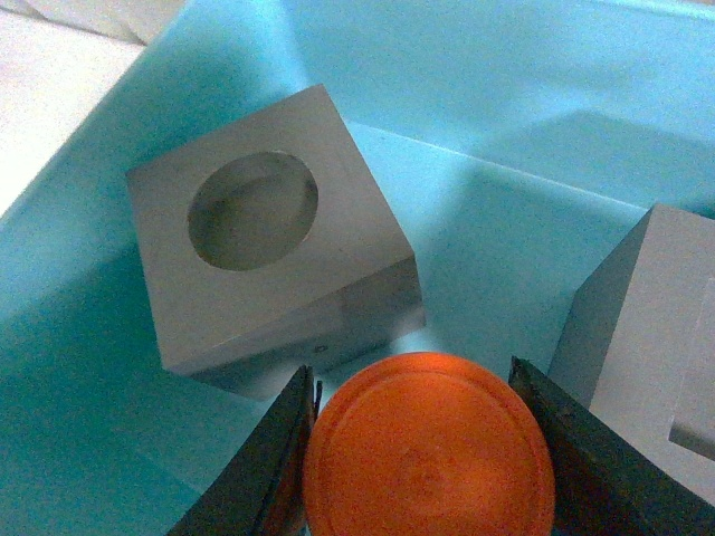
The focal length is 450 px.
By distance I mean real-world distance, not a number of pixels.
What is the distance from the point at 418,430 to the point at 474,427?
0.010 meters

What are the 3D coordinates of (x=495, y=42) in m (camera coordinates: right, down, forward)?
(0.057, -0.095, 0.183)

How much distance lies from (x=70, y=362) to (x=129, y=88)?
0.383 feet

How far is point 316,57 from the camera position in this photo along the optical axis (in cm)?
24.5

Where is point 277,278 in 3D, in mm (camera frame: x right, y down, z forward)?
(-27, 2, 149)

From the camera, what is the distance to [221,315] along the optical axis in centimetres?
14.5

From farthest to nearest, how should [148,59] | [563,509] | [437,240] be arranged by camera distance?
[437,240] → [148,59] → [563,509]

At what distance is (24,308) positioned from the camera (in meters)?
0.163

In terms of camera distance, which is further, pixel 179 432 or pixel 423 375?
pixel 179 432

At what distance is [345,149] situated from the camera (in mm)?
170

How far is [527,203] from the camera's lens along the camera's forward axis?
0.238m

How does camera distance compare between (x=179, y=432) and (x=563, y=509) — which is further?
(x=179, y=432)

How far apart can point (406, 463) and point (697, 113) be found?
17.6 centimetres

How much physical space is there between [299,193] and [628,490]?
0.455 feet

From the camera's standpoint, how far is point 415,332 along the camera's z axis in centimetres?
21.6

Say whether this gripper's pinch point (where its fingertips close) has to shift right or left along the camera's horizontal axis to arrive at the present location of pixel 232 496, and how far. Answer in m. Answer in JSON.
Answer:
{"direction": "left", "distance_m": 0.026}

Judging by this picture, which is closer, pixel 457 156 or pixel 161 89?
pixel 161 89

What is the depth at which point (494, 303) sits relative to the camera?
0.219 m

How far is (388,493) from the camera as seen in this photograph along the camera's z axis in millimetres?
78

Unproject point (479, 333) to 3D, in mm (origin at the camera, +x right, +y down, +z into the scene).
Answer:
(58, 29, 213)

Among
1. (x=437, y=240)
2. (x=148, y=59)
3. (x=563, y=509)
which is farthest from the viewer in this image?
(x=437, y=240)

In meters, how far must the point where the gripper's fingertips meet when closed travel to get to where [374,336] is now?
0.095

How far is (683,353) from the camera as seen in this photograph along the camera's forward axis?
0.123 metres

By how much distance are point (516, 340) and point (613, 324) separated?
7.9 centimetres

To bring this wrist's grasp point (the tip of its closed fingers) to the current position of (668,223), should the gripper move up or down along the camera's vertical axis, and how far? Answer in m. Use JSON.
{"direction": "up", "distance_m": 0.038}

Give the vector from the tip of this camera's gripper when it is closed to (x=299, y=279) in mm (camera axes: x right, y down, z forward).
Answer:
(-27, -20, 48)

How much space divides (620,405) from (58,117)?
0.401m
